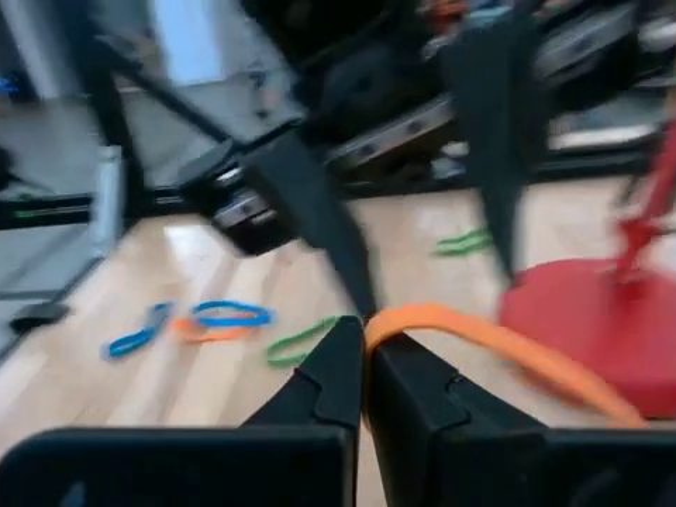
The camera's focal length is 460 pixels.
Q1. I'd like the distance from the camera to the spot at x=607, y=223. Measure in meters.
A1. Around 0.475 meters

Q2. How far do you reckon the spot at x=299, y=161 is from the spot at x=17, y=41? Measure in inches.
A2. Around 231.1 inches

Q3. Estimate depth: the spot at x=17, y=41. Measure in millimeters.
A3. Around 4510 millimeters

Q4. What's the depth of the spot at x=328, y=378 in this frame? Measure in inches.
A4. Around 2.9 inches

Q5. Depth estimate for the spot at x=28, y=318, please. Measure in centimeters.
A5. Around 43.0 centimeters

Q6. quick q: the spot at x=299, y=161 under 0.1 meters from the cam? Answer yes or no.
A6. No

